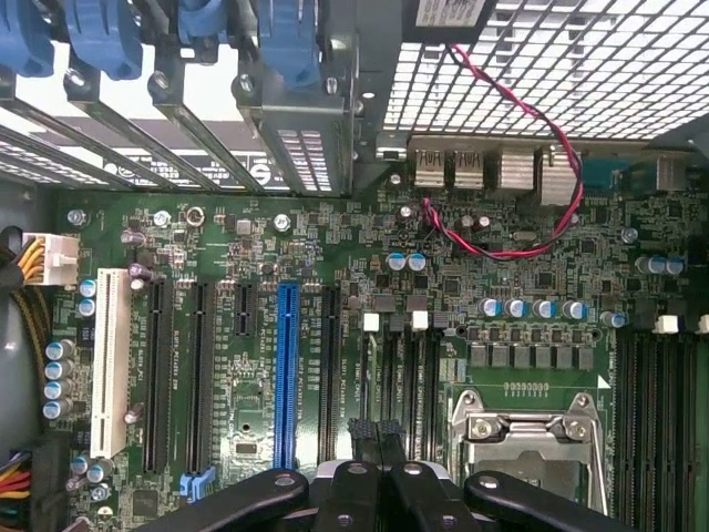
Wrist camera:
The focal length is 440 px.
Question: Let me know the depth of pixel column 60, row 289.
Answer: 21.0cm

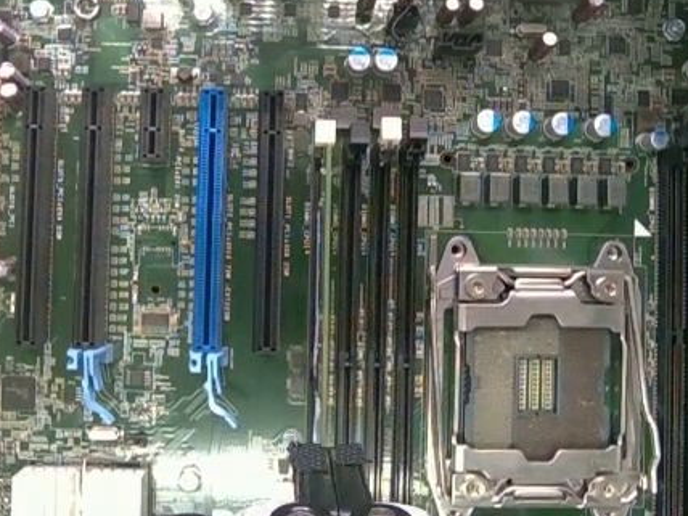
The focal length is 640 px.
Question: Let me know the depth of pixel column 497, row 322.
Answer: 22.2cm

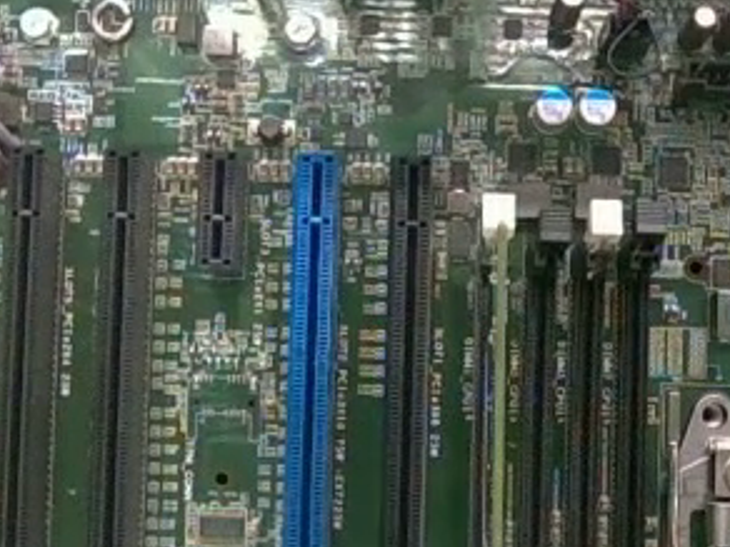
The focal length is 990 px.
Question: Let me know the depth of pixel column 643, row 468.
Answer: 20.7cm

